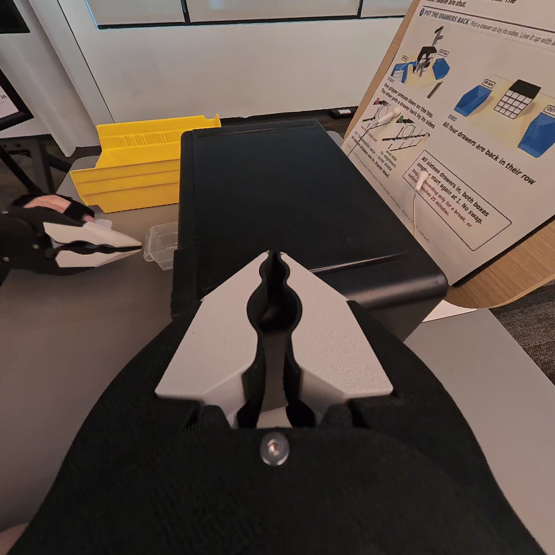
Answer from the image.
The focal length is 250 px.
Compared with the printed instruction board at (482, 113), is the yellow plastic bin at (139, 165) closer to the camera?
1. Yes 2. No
2
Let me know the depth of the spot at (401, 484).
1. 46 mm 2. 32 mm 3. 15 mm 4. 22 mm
1
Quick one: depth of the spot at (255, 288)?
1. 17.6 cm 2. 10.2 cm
2
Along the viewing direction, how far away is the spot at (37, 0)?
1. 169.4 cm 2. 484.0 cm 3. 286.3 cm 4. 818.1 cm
1
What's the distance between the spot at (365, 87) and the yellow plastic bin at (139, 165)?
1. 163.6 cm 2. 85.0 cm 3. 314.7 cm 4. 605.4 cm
3
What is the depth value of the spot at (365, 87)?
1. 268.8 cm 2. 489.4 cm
1
